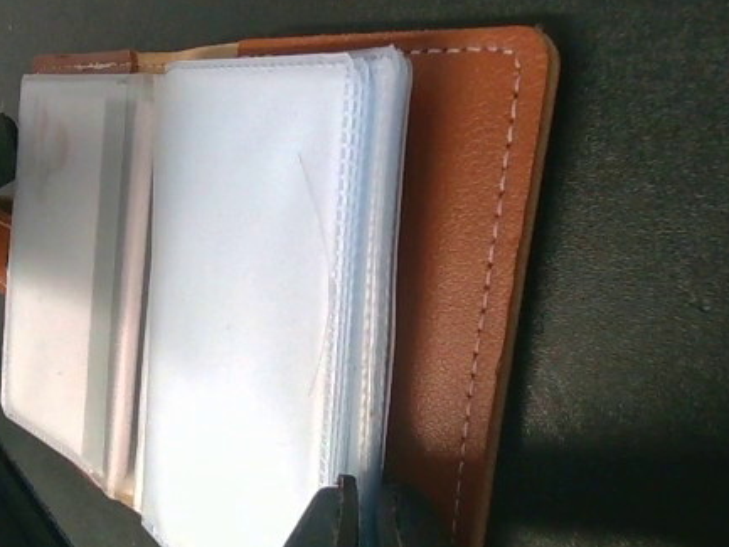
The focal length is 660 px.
how far is it pixel <438, 480> to the card holder near <475, 224>
Report lengths in cm.
Answer:
Close to 3.5cm.
Quick one: depth of the card holder near <475, 224>? Report lengths in cm.
Answer:
8.4cm from the camera.
Say the depth of pixel <359, 133>. Report lengths in cm.
Answer:
Approximately 8.8cm.
Which is the closer of the two, pixel <302, 300> or pixel <635, 312>?
Answer:
That's pixel <635, 312>.
Which is the more faraway one, pixel <147, 446> or pixel <438, 480>?
Answer:
My answer is pixel <147, 446>.
